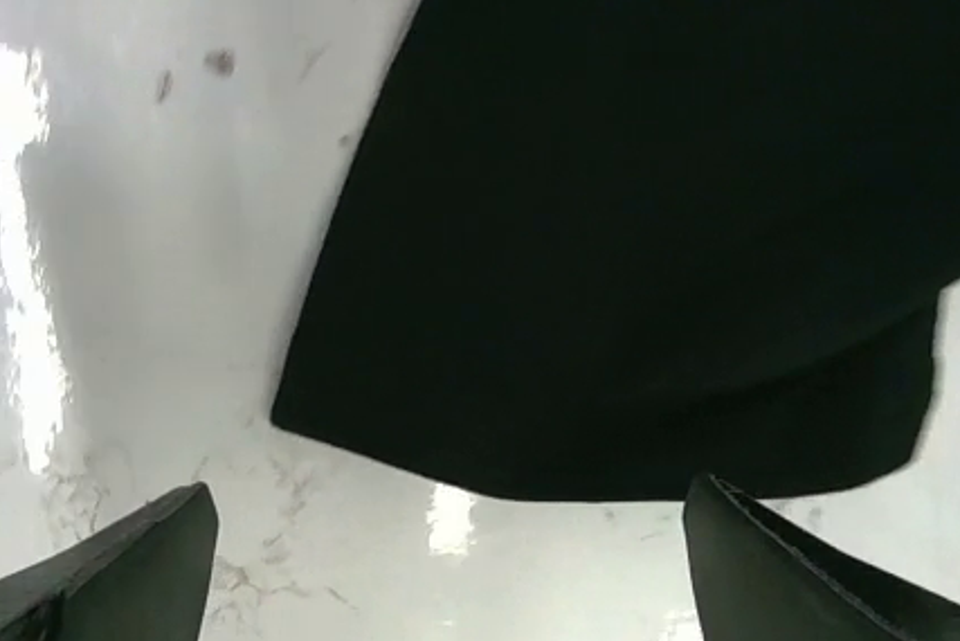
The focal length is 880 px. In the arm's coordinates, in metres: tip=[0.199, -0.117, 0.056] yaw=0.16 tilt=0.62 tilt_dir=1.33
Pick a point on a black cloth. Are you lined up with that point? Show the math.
Black cloth: pixel (709, 111)
Where the gripper would land, going straight down: (386, 413)
Offset right in the image ≈ 0.074 m
Offset up in the image ≈ 0.064 m
Image right, in the arm's axes = (cos(yaw), sin(yaw)) = (cos(0.16), sin(0.16)) = (0.987, 0.159)
Image up, in the arm's axes = (-sin(yaw), cos(yaw)) = (-0.159, 0.987)
Move = offset right * image right + offset up * image up = 0.074 * (0.987, 0.159) + 0.064 * (-0.159, 0.987) = (0.063, 0.075) m
Goal = tip + move = (0.199, -0.117) + (0.063, 0.075) = (0.262, -0.042) m
Length of the move = sqrt(0.063^2 + 0.075^2) = 0.098 m
Lined up (within 0.02 m)? 0.098 >= 0.02, so no
